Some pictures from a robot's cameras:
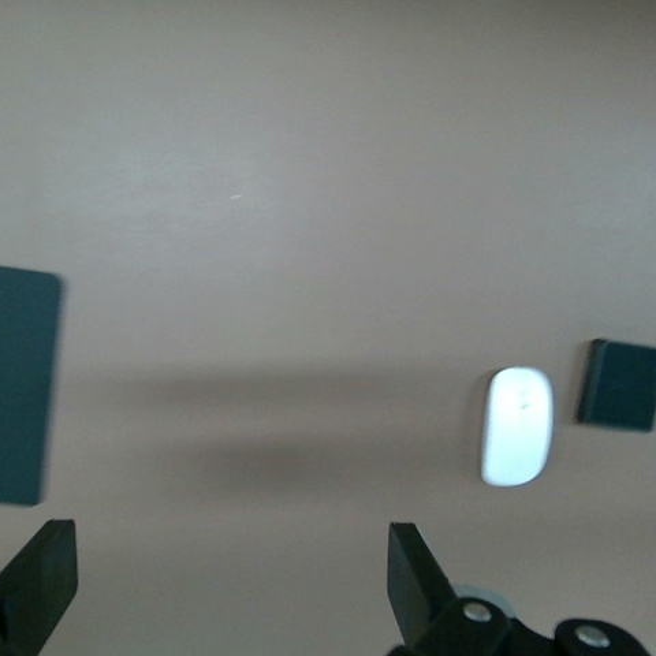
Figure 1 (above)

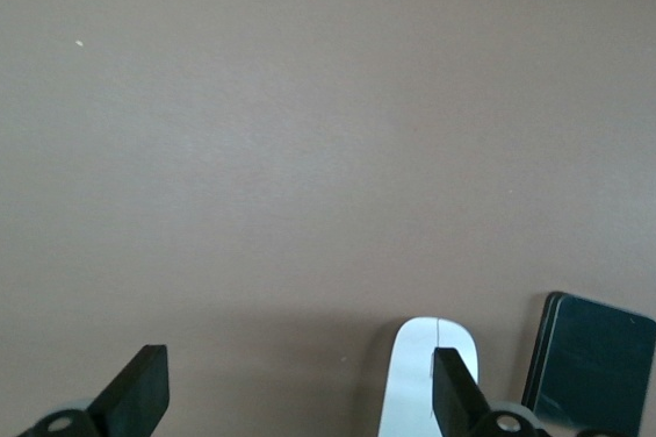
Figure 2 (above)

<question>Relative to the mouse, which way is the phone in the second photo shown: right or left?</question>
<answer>right</answer>
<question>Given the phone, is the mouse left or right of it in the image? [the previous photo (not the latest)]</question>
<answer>left</answer>
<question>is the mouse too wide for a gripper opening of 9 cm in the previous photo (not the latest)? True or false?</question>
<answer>false</answer>
